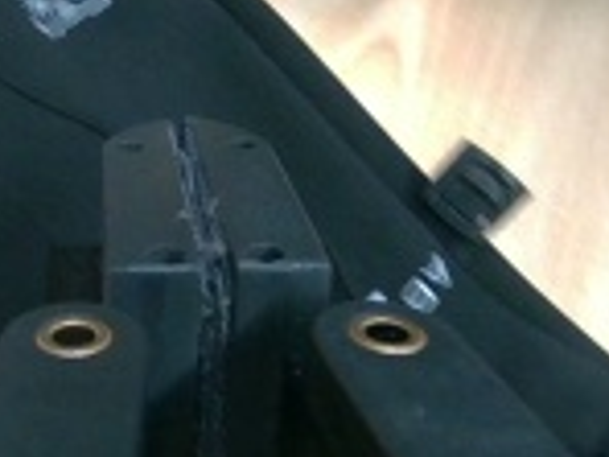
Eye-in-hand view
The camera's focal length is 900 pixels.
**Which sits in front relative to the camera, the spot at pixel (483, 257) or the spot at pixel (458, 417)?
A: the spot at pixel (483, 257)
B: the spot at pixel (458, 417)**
B

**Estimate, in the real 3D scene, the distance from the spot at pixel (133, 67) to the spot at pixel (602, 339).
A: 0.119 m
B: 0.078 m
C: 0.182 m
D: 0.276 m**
A

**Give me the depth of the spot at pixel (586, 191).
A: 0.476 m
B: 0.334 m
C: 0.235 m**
C

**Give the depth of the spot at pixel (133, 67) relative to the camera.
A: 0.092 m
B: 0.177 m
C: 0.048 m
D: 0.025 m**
B

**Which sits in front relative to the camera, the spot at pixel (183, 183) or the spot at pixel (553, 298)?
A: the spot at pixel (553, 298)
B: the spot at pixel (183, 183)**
B

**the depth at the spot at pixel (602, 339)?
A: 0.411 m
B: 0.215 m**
B

